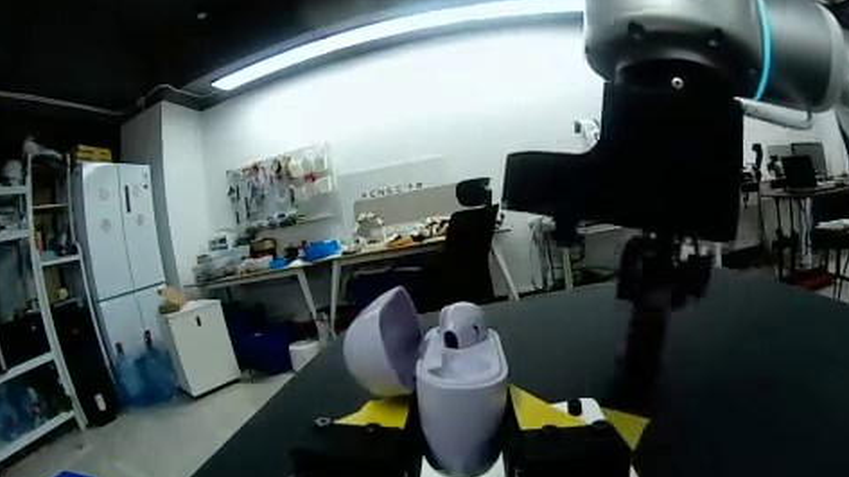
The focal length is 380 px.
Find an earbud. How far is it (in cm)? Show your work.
Position in the image: (463, 320)
Edges: (456, 303), (467, 346)
Apparent size = sqrt((467 - 456)^2 + (346 - 303)^2) = 44 px
Physical size ≈ 1.3 cm
Depth = focal length * physical size / apparent size = 380 * 1.3 / 44 = 11.2 cm
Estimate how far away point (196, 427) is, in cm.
159.9
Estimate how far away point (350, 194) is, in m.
3.086
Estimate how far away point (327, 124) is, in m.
3.067
